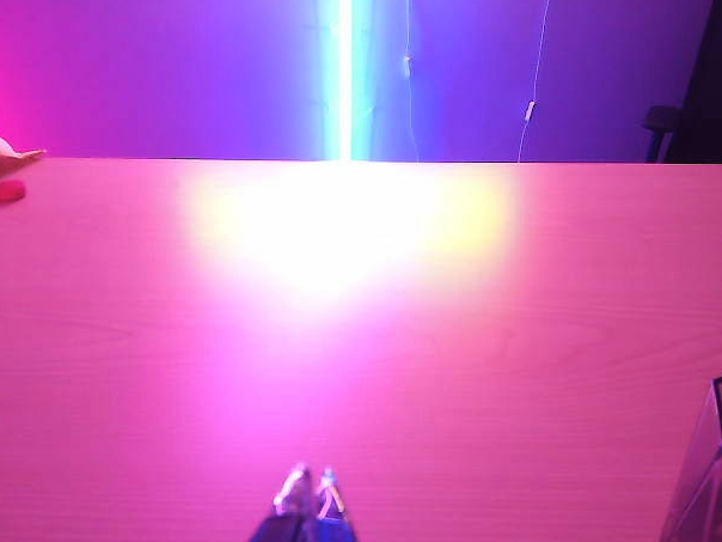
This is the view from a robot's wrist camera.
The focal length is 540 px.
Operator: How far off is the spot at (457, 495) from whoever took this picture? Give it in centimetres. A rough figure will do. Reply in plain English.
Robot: In camera coordinates, the spot at (457, 495) has a depth of 27 cm.
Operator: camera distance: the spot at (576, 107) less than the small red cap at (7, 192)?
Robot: no
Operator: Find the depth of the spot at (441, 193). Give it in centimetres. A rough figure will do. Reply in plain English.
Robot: The spot at (441, 193) is at a depth of 63 cm.
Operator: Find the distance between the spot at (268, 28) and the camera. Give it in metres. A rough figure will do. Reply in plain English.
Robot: From the lens, the spot at (268, 28) is about 1.74 m away.
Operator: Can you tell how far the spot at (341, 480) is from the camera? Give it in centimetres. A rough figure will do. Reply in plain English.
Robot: Seen from the camera, the spot at (341, 480) lies at a depth of 28 cm.
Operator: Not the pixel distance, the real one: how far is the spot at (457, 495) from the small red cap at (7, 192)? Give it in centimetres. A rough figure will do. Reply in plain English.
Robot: Going straight from the spot at (457, 495) to the small red cap at (7, 192) covers 58 cm.
